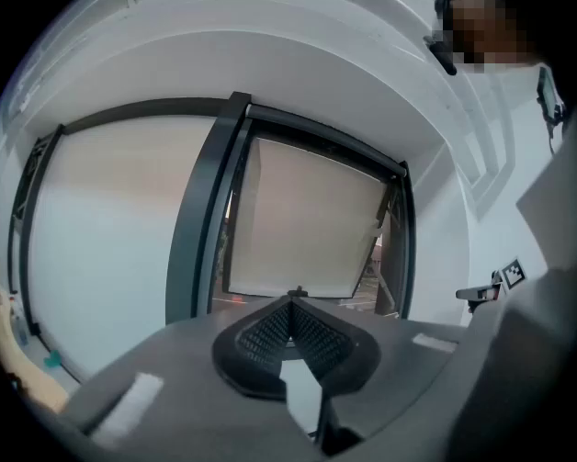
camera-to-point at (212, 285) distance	35 centimetres
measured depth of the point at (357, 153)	55 centimetres
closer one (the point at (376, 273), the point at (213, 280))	The point at (213, 280)
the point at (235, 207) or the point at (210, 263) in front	The point at (210, 263)
